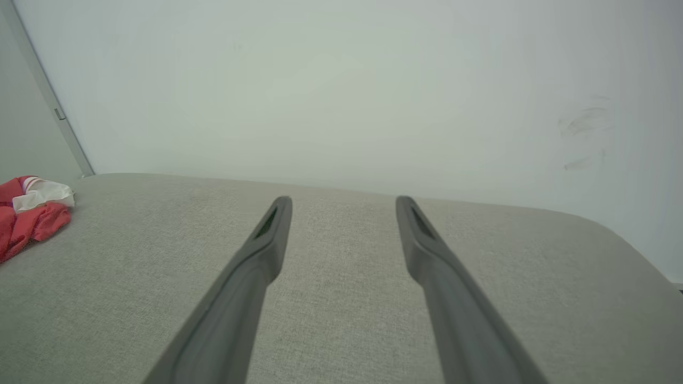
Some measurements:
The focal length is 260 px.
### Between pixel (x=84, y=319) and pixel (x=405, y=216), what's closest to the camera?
Pixel (x=405, y=216)

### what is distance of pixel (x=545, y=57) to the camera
47.9cm

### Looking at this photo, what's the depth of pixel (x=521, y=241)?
35.8cm

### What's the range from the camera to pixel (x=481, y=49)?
49.5cm

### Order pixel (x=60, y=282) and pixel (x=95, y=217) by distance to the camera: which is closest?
Pixel (x=60, y=282)

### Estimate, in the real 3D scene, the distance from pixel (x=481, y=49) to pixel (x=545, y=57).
12.1cm

